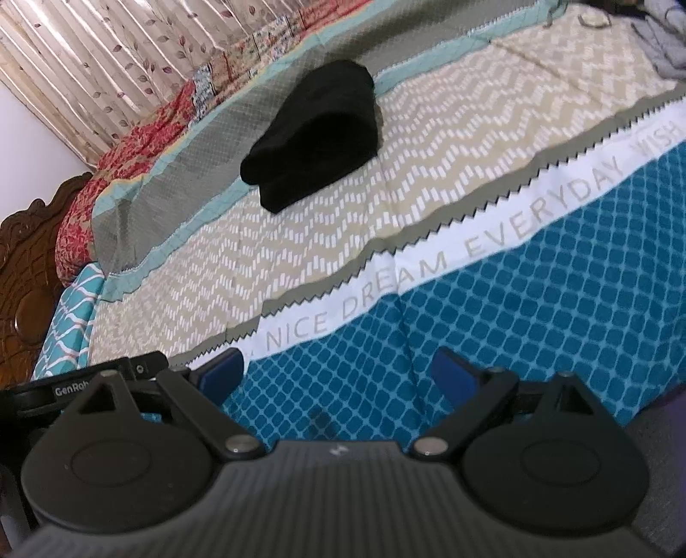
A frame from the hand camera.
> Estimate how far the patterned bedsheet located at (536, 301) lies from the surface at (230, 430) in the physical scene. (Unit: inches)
Roughly 6.6 in.
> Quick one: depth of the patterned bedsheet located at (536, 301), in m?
The patterned bedsheet located at (536, 301) sits about 0.157 m away.
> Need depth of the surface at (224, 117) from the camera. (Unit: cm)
65.2 cm, roughly.
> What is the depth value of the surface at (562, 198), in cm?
I'd say 16.9 cm.
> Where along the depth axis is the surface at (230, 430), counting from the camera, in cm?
That's 6.0 cm.
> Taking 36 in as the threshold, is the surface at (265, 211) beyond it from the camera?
No
